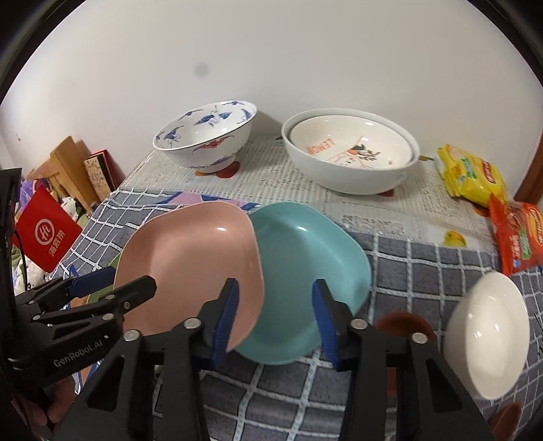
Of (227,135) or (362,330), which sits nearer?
(362,330)

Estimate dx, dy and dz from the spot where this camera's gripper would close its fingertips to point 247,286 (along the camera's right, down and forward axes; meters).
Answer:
(-0.022, 0.004, 0.020)

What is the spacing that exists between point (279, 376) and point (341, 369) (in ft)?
0.344

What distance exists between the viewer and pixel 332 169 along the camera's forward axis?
8.23 inches

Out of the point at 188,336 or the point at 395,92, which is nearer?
the point at 188,336

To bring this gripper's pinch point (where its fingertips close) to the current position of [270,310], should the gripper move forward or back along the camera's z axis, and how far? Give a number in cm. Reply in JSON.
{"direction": "forward", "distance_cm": 5.4}

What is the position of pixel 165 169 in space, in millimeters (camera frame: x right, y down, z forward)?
(-218, -123, 360)

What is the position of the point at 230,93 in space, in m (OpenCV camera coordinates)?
(-0.087, -0.267, 0.337)

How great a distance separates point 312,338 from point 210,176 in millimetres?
281

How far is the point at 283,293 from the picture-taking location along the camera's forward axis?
19.2 centimetres

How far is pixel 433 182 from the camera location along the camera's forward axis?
0.888 ft

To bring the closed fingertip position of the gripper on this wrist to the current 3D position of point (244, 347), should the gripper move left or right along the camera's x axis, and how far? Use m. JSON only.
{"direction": "left", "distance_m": 0.026}

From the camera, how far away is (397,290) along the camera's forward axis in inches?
6.95

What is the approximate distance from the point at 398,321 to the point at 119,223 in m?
0.385

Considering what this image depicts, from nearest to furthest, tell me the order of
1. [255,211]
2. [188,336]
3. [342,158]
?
1. [188,336]
2. [255,211]
3. [342,158]

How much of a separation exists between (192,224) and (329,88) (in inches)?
12.33

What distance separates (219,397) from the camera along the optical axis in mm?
124

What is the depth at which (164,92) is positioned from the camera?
34.3cm

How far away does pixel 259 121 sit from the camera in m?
0.373

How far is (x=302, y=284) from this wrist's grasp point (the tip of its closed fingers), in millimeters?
72

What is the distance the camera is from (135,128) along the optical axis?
16.80 inches

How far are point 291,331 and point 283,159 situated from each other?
0.266 meters

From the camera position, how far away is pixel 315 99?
0.316 metres

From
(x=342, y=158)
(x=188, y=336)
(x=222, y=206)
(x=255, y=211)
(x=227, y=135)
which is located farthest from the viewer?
(x=342, y=158)

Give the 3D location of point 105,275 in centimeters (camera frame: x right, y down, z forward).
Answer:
(-16.2, 4.2, 14.7)

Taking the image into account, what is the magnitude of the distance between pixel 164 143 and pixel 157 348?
1.113 feet

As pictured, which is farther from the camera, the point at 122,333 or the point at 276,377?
the point at 276,377
